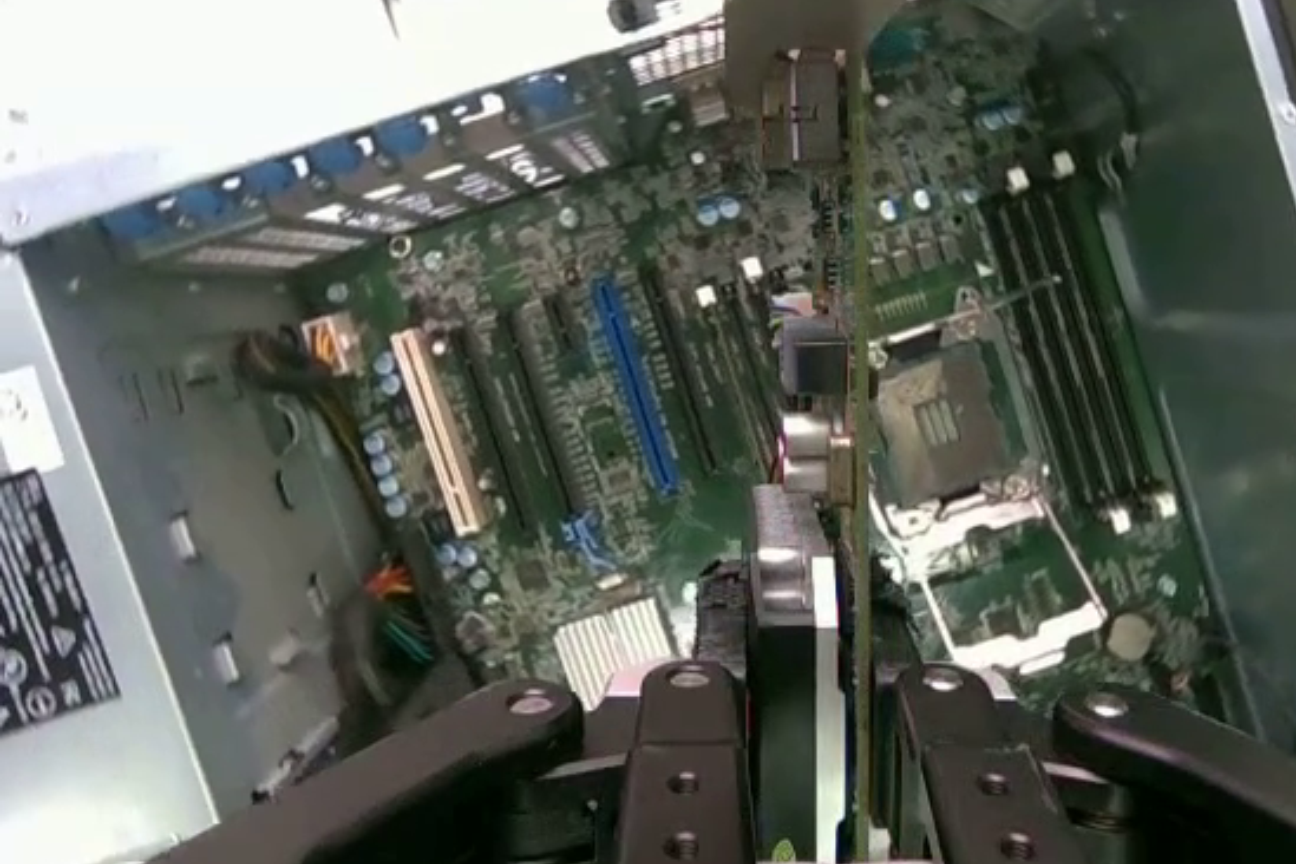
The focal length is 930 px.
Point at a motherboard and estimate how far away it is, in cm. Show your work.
Location: (574, 360)
Endpoints: (438, 575), (1124, 326)
Size in pixels = √((1124 − 438)² + (575 − 326)²) = 730 px
Physical size ≈ 30.5 cm
Distance = focal length × physical size ÷ size in pixels = 930 × 30.5 ÷ 730 = 38.9 cm
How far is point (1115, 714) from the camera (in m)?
0.099
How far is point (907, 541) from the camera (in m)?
0.389
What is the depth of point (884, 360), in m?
0.389
